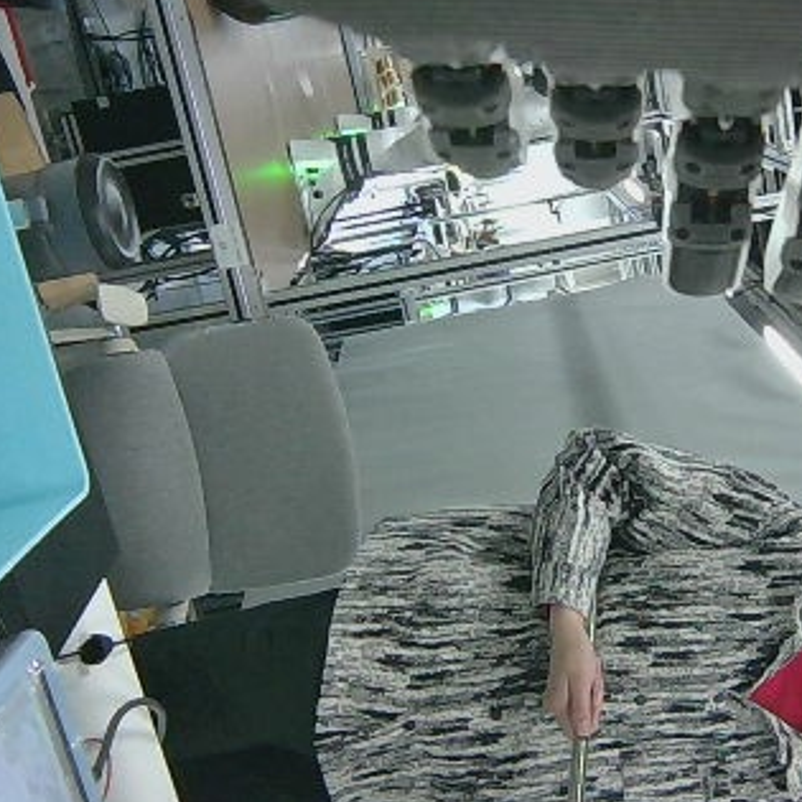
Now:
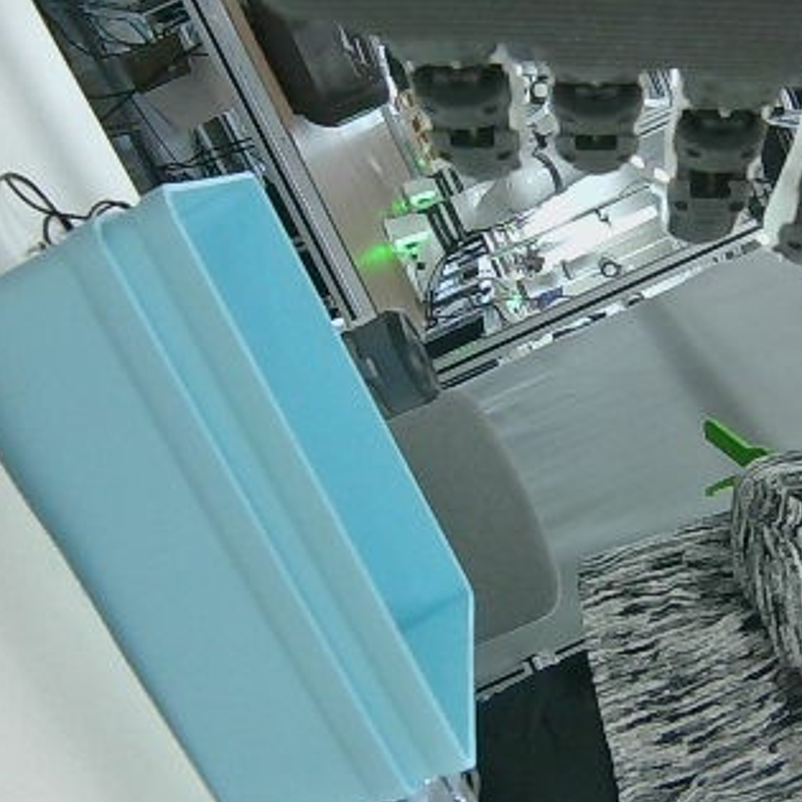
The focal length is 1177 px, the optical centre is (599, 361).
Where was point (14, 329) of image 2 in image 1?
out of view
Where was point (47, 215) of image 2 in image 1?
out of view
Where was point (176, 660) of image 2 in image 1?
out of view
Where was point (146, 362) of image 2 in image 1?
out of view
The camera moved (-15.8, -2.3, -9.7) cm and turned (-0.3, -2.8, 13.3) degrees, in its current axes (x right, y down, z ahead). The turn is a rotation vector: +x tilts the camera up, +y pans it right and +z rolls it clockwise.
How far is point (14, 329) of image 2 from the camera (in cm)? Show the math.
Same point in image 1: out of view, so can't triangulate
Depth ≈ 52.4 cm
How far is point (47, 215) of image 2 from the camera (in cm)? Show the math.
Same point in image 1: out of view, so can't triangulate
Depth ≈ 89.0 cm
